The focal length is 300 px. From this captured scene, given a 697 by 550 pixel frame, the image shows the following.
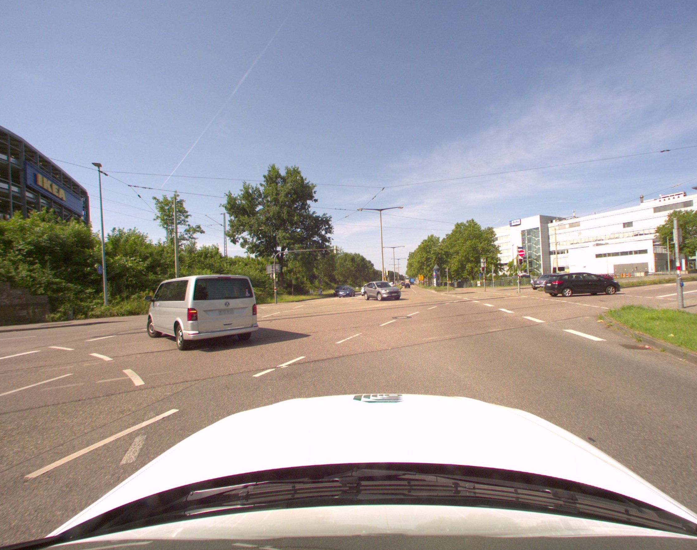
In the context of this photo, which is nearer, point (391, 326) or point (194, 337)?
point (194, 337)

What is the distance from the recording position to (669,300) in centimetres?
1343

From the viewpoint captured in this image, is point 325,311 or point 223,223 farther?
point 223,223

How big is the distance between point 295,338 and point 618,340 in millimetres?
8235

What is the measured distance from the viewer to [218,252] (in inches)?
1965

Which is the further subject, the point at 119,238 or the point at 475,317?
the point at 119,238

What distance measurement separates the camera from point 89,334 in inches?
510

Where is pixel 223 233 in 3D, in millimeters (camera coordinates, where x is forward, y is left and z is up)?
(49194, 19293, 6365)

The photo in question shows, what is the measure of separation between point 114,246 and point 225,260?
1728 cm

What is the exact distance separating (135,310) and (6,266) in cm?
705

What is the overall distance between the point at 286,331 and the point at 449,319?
6.09 metres

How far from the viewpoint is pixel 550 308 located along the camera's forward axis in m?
13.0

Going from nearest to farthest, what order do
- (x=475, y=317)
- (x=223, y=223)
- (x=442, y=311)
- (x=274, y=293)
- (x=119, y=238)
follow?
(x=475, y=317), (x=442, y=311), (x=119, y=238), (x=274, y=293), (x=223, y=223)

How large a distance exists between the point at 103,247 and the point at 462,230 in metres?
64.7

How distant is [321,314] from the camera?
16.0m

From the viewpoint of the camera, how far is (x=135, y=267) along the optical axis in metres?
24.7

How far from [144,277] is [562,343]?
2740 cm

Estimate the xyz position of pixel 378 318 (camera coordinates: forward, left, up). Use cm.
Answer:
(1275, -135, -186)

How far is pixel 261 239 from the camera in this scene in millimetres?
50377

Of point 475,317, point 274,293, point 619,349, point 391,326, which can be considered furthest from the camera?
point 274,293

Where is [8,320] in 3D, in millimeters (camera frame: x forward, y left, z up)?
(19280, 19663, -2632)

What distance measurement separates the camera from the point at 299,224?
46634 millimetres

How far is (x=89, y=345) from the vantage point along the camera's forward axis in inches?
399
